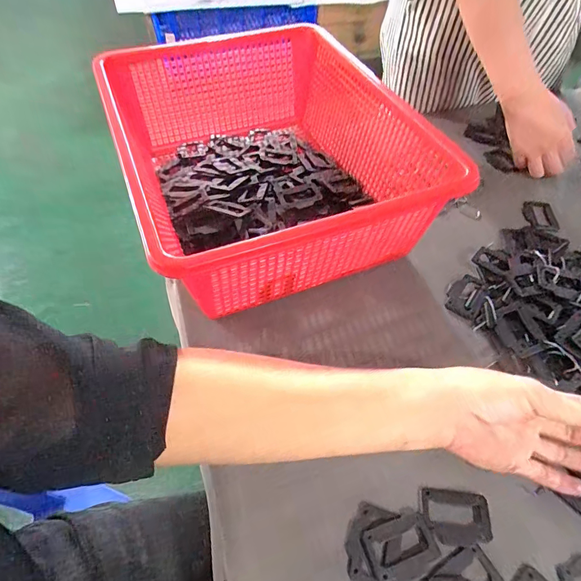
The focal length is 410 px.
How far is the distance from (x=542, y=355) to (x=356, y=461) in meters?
0.212

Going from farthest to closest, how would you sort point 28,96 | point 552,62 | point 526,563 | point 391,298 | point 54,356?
1. point 552,62
2. point 391,298
3. point 28,96
4. point 526,563
5. point 54,356

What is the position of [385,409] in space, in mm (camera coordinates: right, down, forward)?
(63, 78, 269)

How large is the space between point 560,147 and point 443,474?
0.476m

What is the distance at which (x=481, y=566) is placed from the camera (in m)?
0.295

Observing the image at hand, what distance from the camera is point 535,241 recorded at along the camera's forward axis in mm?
496

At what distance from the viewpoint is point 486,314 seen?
0.419 m

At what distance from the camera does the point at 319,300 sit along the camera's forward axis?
17.15 inches

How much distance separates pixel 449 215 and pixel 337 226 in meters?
0.274

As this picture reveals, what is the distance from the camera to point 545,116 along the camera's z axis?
0.545 meters

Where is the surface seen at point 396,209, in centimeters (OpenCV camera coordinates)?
(9.1, -7.0, 35.1)

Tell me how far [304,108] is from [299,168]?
0.192 m

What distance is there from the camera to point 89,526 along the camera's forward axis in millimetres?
420

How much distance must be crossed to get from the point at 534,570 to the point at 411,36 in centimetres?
69.1

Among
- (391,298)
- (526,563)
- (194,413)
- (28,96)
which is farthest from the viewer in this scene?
(391,298)

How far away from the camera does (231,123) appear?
67.4cm

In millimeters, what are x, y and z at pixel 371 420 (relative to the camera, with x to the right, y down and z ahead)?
(54, 86, 269)

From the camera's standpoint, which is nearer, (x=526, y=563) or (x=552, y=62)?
(x=526, y=563)

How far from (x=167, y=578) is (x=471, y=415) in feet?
1.125

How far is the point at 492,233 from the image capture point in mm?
522

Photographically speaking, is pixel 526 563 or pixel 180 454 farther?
pixel 526 563

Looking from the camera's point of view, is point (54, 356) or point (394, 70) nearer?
point (54, 356)

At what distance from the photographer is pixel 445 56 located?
644mm
